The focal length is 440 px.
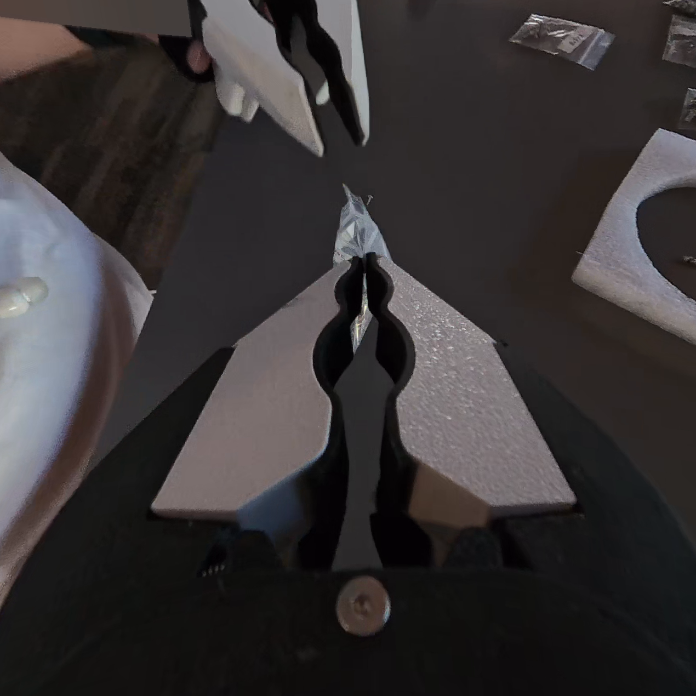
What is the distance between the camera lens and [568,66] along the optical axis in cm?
27.3

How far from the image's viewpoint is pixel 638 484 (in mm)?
68

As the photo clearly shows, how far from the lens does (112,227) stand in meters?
1.573

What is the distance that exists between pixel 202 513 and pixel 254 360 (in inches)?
1.32

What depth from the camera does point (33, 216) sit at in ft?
0.725

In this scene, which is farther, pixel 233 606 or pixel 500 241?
pixel 500 241

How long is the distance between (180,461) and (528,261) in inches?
7.86

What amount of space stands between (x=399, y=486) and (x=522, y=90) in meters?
0.291

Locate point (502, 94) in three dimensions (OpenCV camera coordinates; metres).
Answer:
(0.102, -0.167, 0.267)

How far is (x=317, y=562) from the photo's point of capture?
0.179 m

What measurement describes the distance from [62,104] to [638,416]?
7.801 feet

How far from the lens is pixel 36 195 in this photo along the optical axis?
0.241m

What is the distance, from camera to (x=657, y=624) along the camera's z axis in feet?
0.177

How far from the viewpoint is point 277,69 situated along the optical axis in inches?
6.23

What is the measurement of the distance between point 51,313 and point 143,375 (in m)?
0.048

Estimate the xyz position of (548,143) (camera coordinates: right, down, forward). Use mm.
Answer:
(122, -125, 249)

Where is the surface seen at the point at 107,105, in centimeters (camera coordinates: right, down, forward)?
(-101.6, -103.8, 182.4)

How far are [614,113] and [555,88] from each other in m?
0.040

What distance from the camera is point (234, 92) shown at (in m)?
0.192
